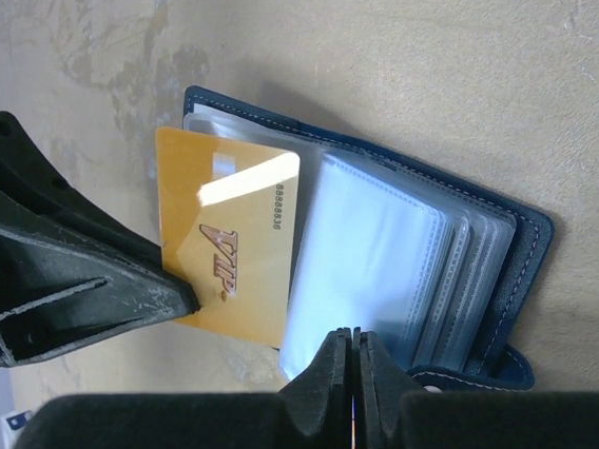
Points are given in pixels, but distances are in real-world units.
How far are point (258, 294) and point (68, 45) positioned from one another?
0.321 meters

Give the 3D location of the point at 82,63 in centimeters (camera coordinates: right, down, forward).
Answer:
(-16.4, -12.3, 37.6)

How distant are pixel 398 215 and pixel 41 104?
0.443m

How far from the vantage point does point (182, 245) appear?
0.186 meters

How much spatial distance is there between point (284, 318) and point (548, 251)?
4.08 inches

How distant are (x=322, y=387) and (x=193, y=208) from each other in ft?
0.345

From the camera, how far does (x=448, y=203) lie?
0.421 feet

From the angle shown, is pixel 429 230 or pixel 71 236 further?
pixel 71 236

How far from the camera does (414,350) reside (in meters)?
0.135

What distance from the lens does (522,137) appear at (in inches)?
4.97

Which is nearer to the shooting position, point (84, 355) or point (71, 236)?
point (71, 236)

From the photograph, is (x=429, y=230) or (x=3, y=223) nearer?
(x=429, y=230)

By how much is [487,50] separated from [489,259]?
0.063m

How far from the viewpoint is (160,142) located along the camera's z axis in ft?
0.563

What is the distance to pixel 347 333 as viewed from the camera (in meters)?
0.135

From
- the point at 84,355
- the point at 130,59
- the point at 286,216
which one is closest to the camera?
the point at 286,216

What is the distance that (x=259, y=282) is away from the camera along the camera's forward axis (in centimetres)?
18.2

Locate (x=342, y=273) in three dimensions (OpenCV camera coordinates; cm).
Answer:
(1.5, 1.7, 15.6)

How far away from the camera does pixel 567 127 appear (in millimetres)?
116

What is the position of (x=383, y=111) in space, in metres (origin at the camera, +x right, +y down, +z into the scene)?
(0.030, -0.041, 0.163)

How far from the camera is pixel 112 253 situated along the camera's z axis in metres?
0.194

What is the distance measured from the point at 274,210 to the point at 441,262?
0.217 ft

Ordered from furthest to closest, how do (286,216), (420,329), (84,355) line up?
(84,355) → (286,216) → (420,329)
